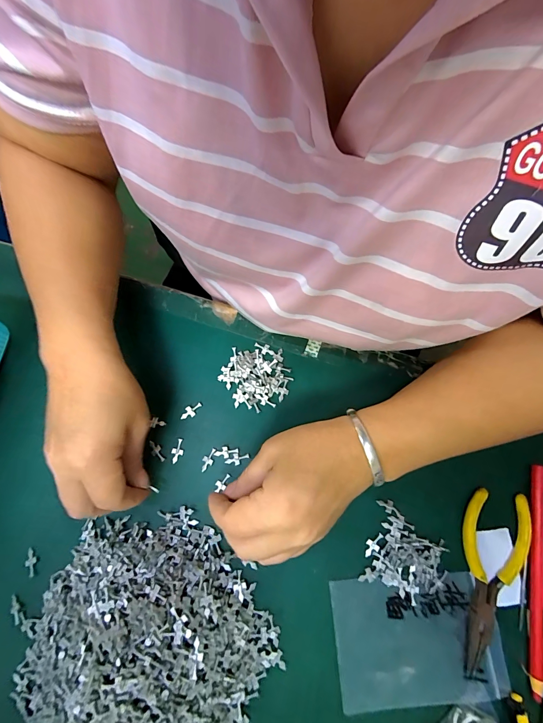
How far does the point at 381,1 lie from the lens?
0.368 ft

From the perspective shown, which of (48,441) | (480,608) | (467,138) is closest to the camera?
(467,138)

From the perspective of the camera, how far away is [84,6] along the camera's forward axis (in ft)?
0.454

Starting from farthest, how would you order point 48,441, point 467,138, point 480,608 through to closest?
1. point 480,608
2. point 48,441
3. point 467,138

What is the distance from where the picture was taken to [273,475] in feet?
0.656

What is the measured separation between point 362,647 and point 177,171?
35.5cm

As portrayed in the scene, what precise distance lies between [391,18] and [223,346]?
23.6 centimetres

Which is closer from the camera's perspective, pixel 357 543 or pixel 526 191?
pixel 526 191

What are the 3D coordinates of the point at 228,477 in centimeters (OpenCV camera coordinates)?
(-3.7, 10.1, 27.2)

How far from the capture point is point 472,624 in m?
0.237

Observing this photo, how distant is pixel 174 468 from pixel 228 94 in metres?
0.265

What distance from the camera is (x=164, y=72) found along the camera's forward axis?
148 mm

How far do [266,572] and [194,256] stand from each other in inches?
10.31

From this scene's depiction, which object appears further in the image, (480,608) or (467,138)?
(480,608)

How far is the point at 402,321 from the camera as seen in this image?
0.203m

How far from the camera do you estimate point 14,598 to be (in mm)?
253

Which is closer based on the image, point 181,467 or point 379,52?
point 379,52

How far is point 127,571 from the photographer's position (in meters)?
0.237

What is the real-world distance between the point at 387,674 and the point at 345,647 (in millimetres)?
34

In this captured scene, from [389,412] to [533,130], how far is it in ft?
0.517

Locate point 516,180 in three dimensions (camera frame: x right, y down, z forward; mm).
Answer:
(100, -74, 127)

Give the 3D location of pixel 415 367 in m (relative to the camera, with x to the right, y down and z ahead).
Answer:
(0.135, 0.006, 0.292)

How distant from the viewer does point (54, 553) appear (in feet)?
0.858
